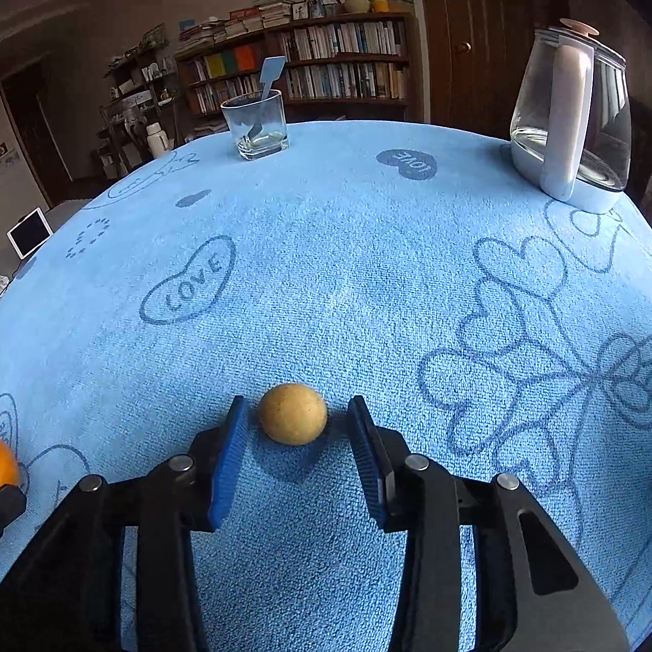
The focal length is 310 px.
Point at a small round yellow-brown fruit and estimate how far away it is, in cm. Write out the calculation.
Pixel: (292, 409)
Endpoints: (259, 414), (327, 414)
Apparent span = 327 − 259 = 68 px
True span ≈ 2.6 cm
Distance from the camera = focal length × true span / apparent span = 310 × 2.6 / 68 = 11.9 cm
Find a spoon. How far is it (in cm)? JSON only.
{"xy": [272, 66], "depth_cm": 22.2}
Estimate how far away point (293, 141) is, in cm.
34.1
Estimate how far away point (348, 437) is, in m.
0.115
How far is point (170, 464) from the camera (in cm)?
7.5
